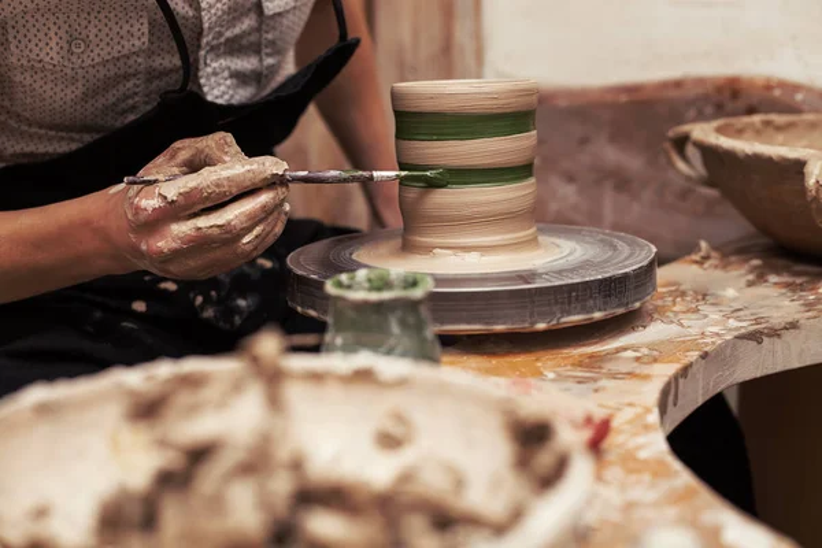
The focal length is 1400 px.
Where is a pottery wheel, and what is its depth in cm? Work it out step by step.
Position in the image: (504, 293)
Opposite edges: (291, 282), (655, 282)
Apparent size = 655 - 291 = 364 px
Real size ≈ 22.5 cm
Distance = focal length · real size / apparent size = 1400 · 22.5 / 364 = 86.5 cm
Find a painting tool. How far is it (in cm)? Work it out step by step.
Position in the image: (332, 178)
Opposite edges: (123, 181), (447, 176)
Apparent size = √((447 - 123)² + (181 - 176)²) = 324 px
Real size ≈ 20.7 cm
Distance = focal length · real size / apparent size = 1400 · 20.7 / 324 = 89.4 cm
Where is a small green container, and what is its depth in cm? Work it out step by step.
Position in the image: (381, 314)
Opposite edges: (329, 303), (430, 325)
Apparent size = √((430 - 329)² + (325 - 303)²) = 103 px
Real size ≈ 5.2 cm
Distance = focal length · real size / apparent size = 1400 · 5.2 / 103 = 70.7 cm
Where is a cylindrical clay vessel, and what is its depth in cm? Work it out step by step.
Position in the image: (469, 163)
Opposite edges: (461, 81), (476, 251)
Apparent size = √((476 - 461)² + (251 - 81)²) = 171 px
Real size ≈ 11.3 cm
Distance = focal length · real size / apparent size = 1400 · 11.3 / 171 = 92.5 cm
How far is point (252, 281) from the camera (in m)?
1.019
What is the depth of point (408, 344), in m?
0.697
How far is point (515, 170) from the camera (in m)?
0.935
